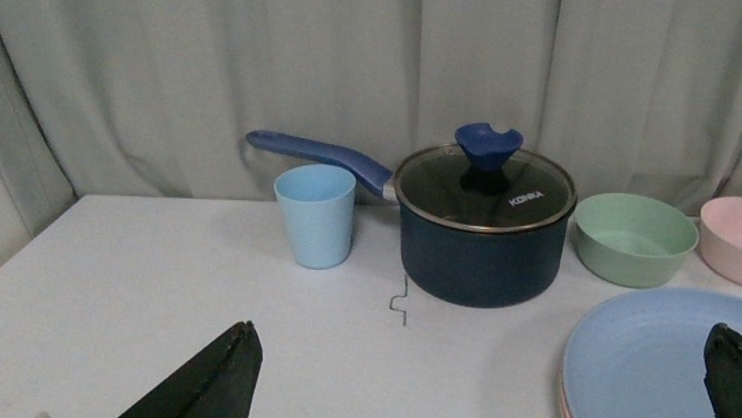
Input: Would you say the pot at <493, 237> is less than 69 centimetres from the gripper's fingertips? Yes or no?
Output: Yes.
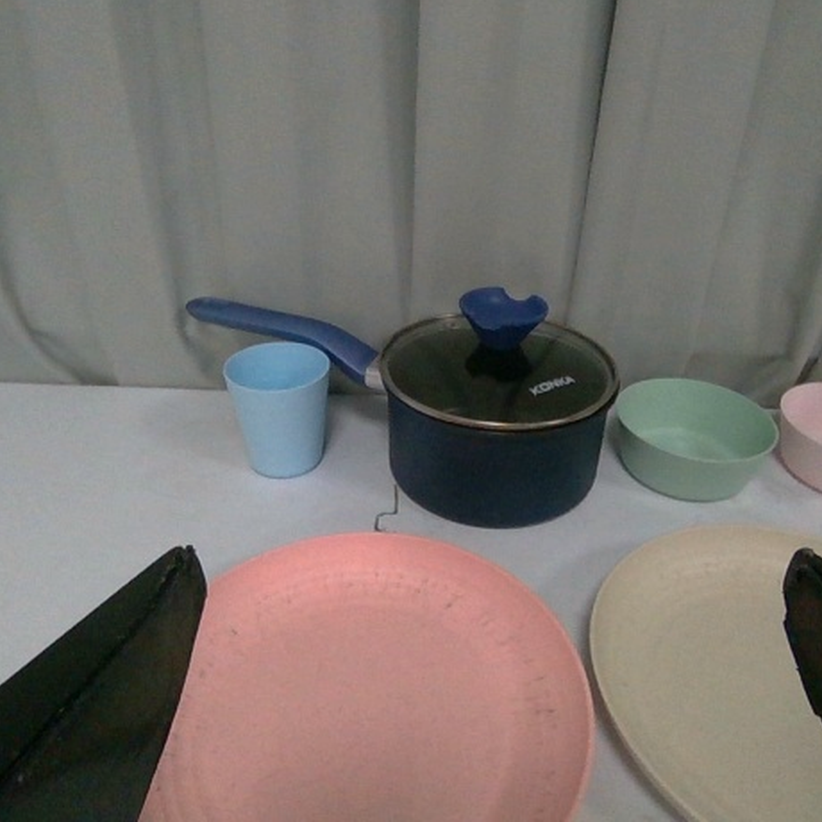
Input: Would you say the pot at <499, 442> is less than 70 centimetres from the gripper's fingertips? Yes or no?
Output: Yes.
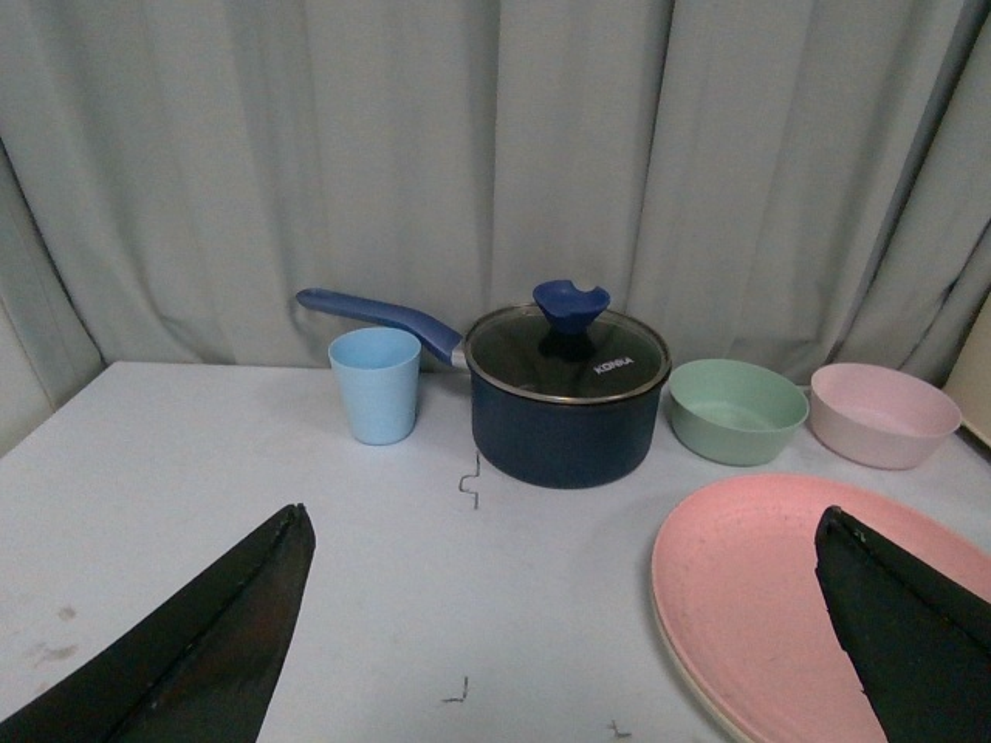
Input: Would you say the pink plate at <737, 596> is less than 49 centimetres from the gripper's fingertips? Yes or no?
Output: Yes.
